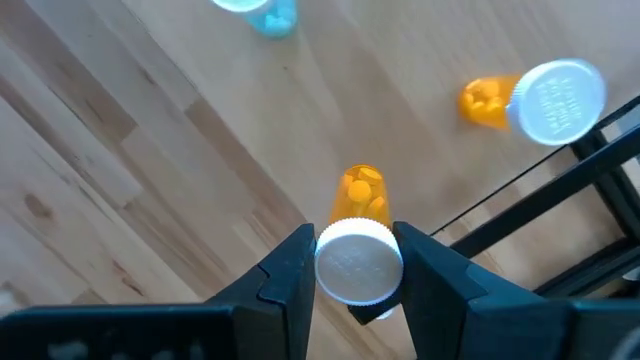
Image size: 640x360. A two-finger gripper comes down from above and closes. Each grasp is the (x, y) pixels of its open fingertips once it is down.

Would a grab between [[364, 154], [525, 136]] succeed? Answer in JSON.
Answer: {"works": false, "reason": "finger_hits_object"}

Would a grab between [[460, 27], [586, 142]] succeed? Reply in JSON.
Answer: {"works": true}

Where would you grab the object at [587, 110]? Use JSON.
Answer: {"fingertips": [[501, 159], [525, 38]]}

